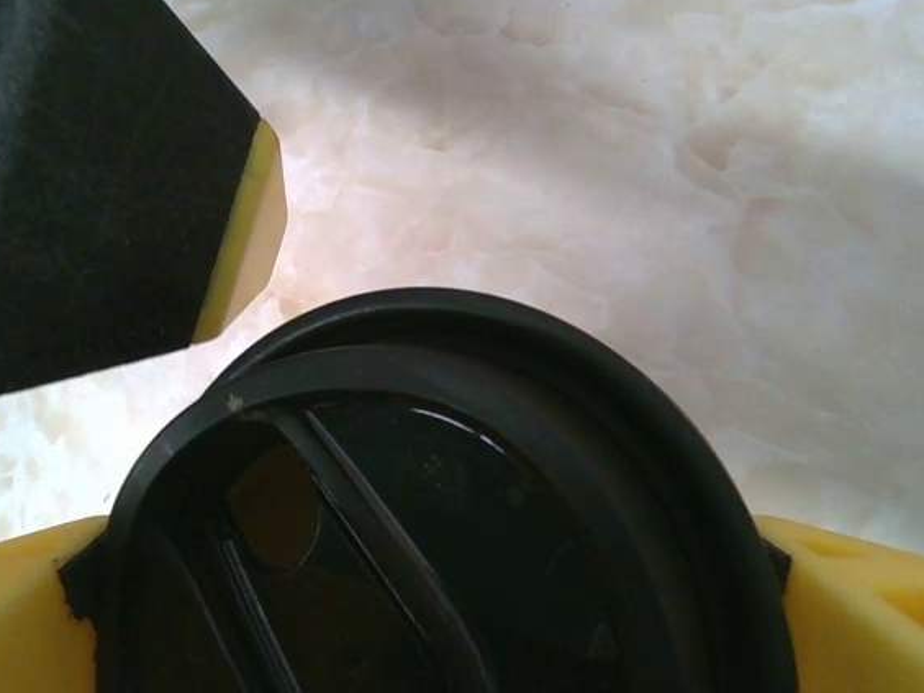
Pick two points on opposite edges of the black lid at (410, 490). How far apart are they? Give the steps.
True size ≈ 7.2 cm
Endpoints: (122, 490), (736, 492)
Apparent size = √((736 - 122)² + (492 - 490)²) = 614 px
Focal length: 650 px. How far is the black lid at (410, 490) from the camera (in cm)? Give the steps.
Depth = focal length × true size / apparent size = 650 × 7.2 / 614 = 7.6 cm
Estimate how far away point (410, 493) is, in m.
0.07
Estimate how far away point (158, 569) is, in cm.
8.0
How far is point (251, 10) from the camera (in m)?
0.26
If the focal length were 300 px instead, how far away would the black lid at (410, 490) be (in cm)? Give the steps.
Depth = focal length × true size / apparent size = 300 × 7.2 / 614 = 3.5 cm
